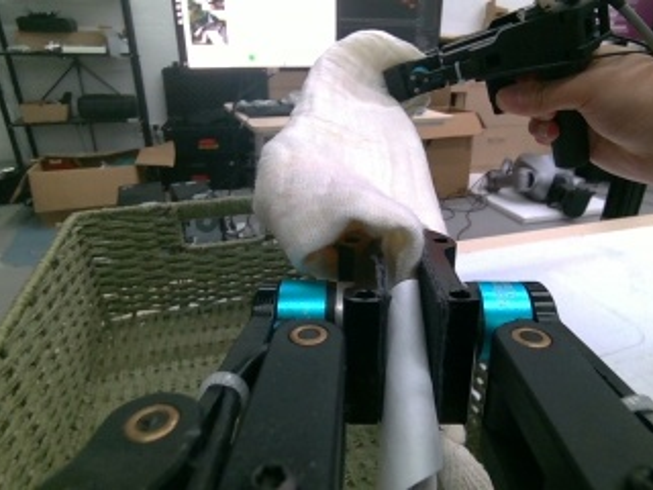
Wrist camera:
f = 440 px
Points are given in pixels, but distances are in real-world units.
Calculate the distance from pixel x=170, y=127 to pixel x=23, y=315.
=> 8.9 feet
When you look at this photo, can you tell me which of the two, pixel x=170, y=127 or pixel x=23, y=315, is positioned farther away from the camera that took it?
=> Pixel x=170, y=127
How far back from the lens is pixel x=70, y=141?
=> 9.9 feet
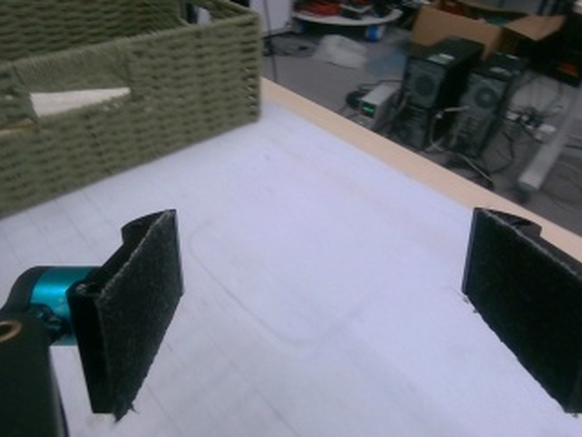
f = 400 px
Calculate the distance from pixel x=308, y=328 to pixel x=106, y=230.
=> 0.6 feet
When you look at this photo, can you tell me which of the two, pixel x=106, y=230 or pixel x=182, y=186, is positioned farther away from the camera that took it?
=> Pixel x=182, y=186
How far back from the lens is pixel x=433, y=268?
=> 1.1 feet
